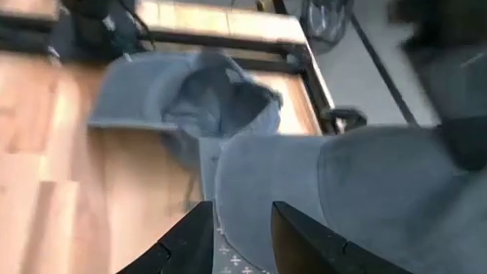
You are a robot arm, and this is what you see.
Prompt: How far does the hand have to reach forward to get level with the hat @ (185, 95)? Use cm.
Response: Around 39.6 centimeters

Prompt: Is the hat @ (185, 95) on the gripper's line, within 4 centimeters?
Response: No

